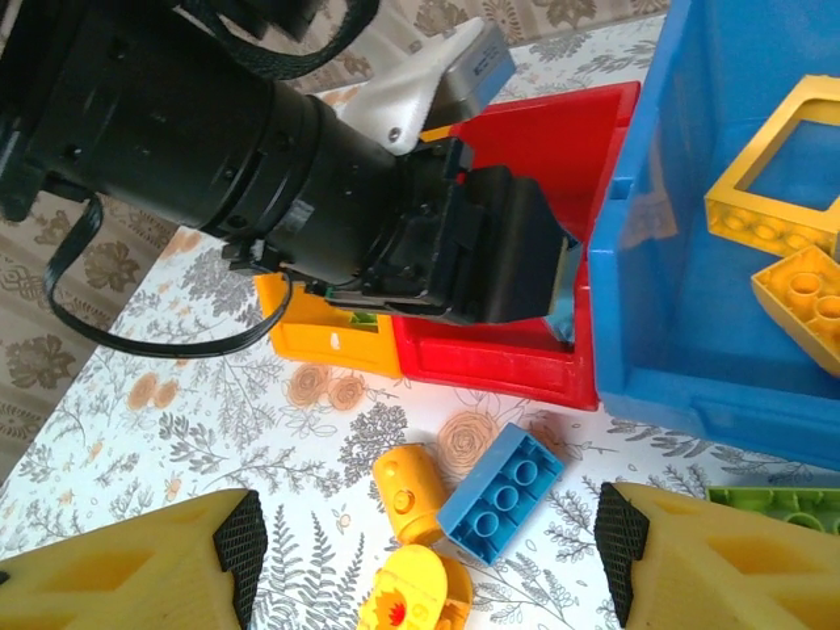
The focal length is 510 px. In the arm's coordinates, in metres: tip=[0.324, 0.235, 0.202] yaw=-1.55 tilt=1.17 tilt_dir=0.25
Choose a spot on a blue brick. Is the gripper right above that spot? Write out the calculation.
Blue brick: pixel (505, 488)
Going straight down, the gripper lands at: (627, 626)
Offset right in the image ≈ -0.041 m
Offset up in the image ≈ 0.061 m
Image right, in the arm's axes = (cos(yaw), sin(yaw)) = (cos(-1.55), sin(-1.55)) = (0.021, -1.000)
Image up, in the arm's axes = (-sin(yaw), cos(yaw)) = (1.000, 0.021)
Move = offset right * image right + offset up * image up = -0.041 * (0.021, -1.000) + 0.061 * (1.000, 0.021) = (0.060, 0.042) m
Goal = tip + move = (0.324, 0.235) + (0.060, 0.042) = (0.384, 0.277) m
Length of the move = sqrt(0.060^2 + 0.042^2) = 0.073 m
Lined up (within 0.02 m)? 0.073 >= 0.02, so no
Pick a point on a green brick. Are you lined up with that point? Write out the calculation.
Green brick: pixel (775, 499)
Going straight down, the gripper lands at: (627, 626)
Offset right in the image ≈ 0.072 m
Offset up in the image ≈ 0.037 m
Image right, in the arm's axes = (cos(yaw), sin(yaw)) = (cos(-1.55), sin(-1.55)) = (0.021, -1.000)
Image up, in the arm's axes = (-sin(yaw), cos(yaw)) = (1.000, 0.021)
Move = offset right * image right + offset up * image up = 0.072 * (0.021, -1.000) + 0.037 * (1.000, 0.021) = (0.039, -0.071) m
Goal = tip + move = (0.324, 0.235) + (0.039, -0.071) = (0.363, 0.164) m
Length of the move = sqrt(0.039^2 + (-0.071)^2) = 0.081 m
Lined up (within 0.02 m)? 0.081 >= 0.02, so no
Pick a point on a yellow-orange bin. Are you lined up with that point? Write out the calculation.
Yellow-orange bin: pixel (328, 335)
Going straight down, the gripper lands at: (627, 626)
Offset right in the image ≈ -0.145 m
Offset up in the image ≈ 0.176 m
Image right, in the arm's axes = (cos(yaw), sin(yaw)) = (cos(-1.55), sin(-1.55)) = (0.021, -1.000)
Image up, in the arm's axes = (-sin(yaw), cos(yaw)) = (1.000, 0.021)
Move = offset right * image right + offset up * image up = -0.145 * (0.021, -1.000) + 0.176 * (1.000, 0.021) = (0.173, 0.149) m
Goal = tip + move = (0.324, 0.235) + (0.173, 0.149) = (0.497, 0.384) m
Length of the move = sqrt(0.173^2 + 0.149^2) = 0.228 m
Lined up (within 0.02 m)? 0.228 >= 0.02, so no
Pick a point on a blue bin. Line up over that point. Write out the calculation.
Blue bin: pixel (735, 261)
Going straight down, the gripper lands at: (627, 626)
Offset right in the image ≈ 0.101 m
Offset up in the image ≈ 0.166 m
Image right, in the arm's axes = (cos(yaw), sin(yaw)) = (cos(-1.55), sin(-1.55)) = (0.021, -1.000)
Image up, in the arm's axes = (-sin(yaw), cos(yaw)) = (1.000, 0.021)
Move = offset right * image right + offset up * image up = 0.101 * (0.021, -1.000) + 0.166 * (1.000, 0.021) = (0.168, -0.098) m
Goal = tip + move = (0.324, 0.235) + (0.168, -0.098) = (0.492, 0.137) m
Length of the move = sqrt(0.168^2 + (-0.098)^2) = 0.194 m
Already lined up (within 0.02 m)? 0.194 >= 0.02, so no
